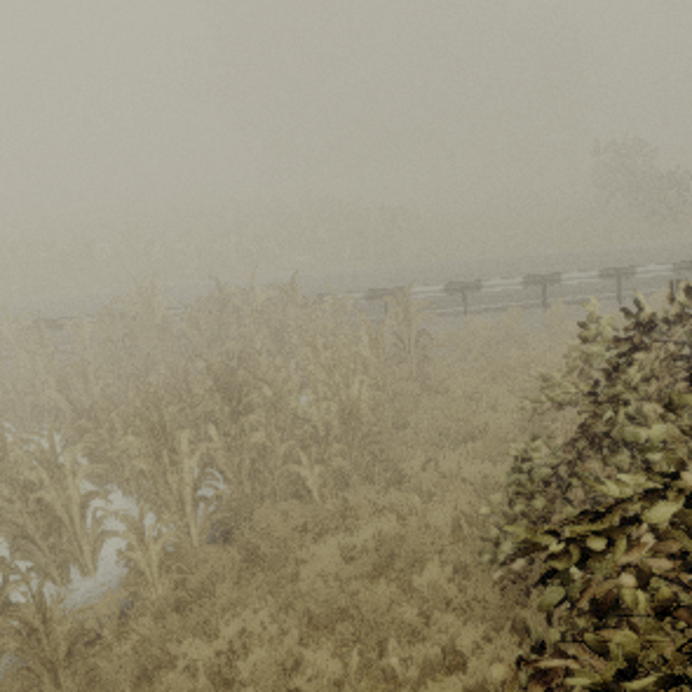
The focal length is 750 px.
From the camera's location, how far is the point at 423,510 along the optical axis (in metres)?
9.51

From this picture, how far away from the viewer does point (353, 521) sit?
9.24 m

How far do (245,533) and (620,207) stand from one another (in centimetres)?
3086

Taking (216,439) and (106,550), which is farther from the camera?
(106,550)

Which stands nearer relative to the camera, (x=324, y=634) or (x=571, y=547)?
(x=571, y=547)

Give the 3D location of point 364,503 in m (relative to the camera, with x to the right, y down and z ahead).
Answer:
(0.29, 2.00, 9.52)

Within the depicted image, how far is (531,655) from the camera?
542cm

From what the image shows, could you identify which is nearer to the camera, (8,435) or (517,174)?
(8,435)

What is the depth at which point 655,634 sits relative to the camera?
2989mm

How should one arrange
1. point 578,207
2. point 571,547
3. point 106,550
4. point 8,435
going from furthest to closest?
1. point 578,207
2. point 8,435
3. point 106,550
4. point 571,547

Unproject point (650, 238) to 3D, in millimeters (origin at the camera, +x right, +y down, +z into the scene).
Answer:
(11710, -4167, 27369)

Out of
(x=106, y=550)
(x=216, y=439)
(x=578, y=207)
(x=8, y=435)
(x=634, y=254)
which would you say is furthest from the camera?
(x=578, y=207)

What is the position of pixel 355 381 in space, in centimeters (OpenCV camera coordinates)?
(21, 52, 1095)

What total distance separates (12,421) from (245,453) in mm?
7005

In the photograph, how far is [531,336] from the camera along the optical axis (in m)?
15.4

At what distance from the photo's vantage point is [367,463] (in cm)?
1104

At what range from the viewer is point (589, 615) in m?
4.19

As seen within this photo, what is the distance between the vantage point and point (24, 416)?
603 inches
